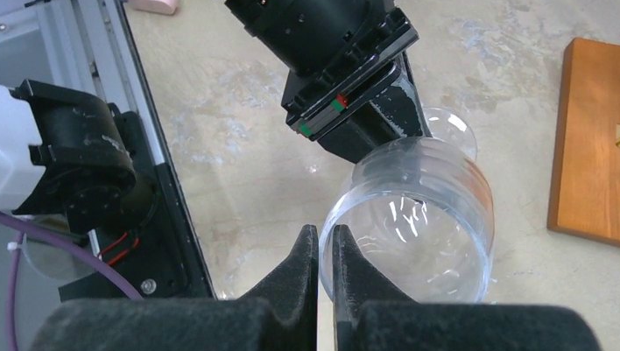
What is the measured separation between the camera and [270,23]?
0.190 m

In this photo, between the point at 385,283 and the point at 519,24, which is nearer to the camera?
the point at 385,283

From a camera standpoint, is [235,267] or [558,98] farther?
[558,98]

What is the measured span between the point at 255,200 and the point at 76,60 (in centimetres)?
27.1

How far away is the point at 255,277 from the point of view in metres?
0.355

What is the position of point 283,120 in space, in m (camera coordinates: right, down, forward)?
(-0.028, -0.058, 0.408)

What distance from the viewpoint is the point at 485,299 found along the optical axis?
0.331 meters

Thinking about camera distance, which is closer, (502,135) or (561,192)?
(561,192)

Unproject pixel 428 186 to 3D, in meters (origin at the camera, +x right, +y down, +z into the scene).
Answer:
(0.045, 0.004, 0.142)

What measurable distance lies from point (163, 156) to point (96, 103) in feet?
0.391

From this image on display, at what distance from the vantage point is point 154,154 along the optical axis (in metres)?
0.403

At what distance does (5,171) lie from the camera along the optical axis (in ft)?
0.735

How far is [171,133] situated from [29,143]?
0.596ft

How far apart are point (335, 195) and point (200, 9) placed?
28.3 cm

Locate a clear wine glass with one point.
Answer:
(424, 231)

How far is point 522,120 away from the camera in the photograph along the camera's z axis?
386 millimetres

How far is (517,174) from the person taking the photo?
1.203ft

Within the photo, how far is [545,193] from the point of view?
0.358 metres
